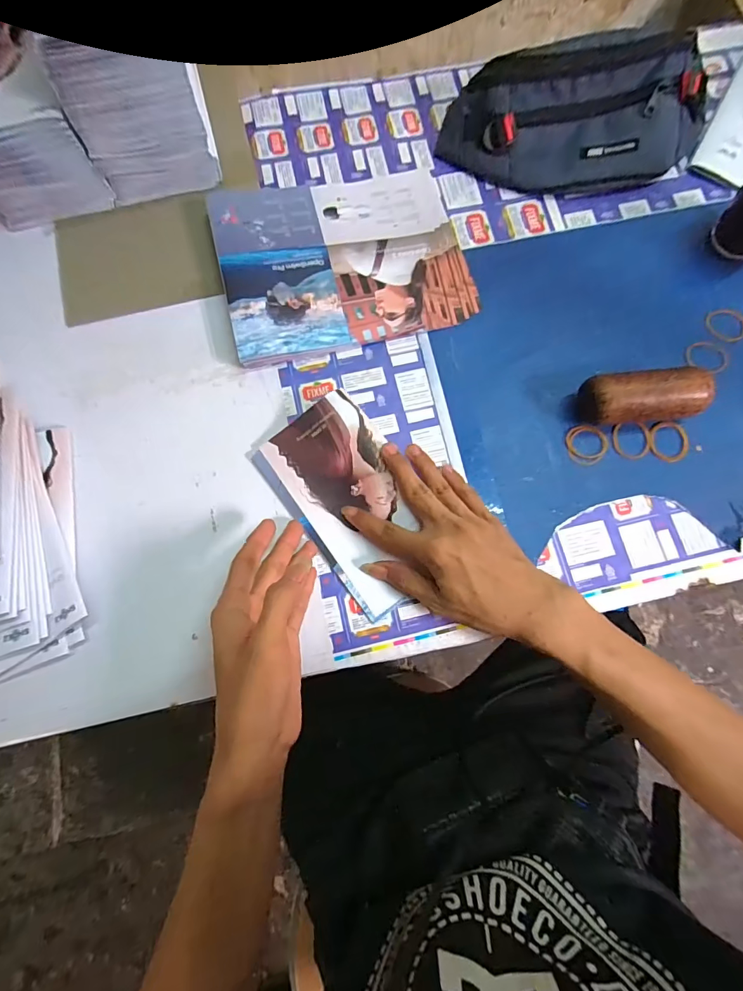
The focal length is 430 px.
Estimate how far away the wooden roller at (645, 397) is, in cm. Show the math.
Edges: (575, 404), (715, 390)
Physical span ≈ 12.2 cm
Span in pixels = √((715 − 575)² + (404 − 390)²) = 141 px
Depth = focal length × physical span ÷ span in pixels = 430 × 12.2 ÷ 141 = 37.2 cm
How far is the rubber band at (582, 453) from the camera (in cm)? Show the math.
Edges: (564, 445), (610, 445)
Physical span ≈ 4.1 cm
Span in pixels = 610 − 564 = 46 px
Depth = focal length × physical span ÷ span in pixels = 430 × 4.1 ÷ 46 = 38.3 cm
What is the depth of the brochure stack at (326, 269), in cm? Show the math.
Edges: (222, 283), (455, 233)
Physical span ≈ 22.7 cm
Span in pixels = √((455 − 222)² + (283 − 233)²) = 238 px
Depth = focal length × physical span ÷ span in pixels = 430 × 22.7 ÷ 238 = 41.0 cm
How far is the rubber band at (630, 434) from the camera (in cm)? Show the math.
Edges: (611, 442), (649, 442)
Physical span ≈ 3.4 cm
Span in pixels = 649 − 611 = 38 px
Depth = focal length × physical span ÷ span in pixels = 430 × 3.4 ÷ 38 = 38.5 cm
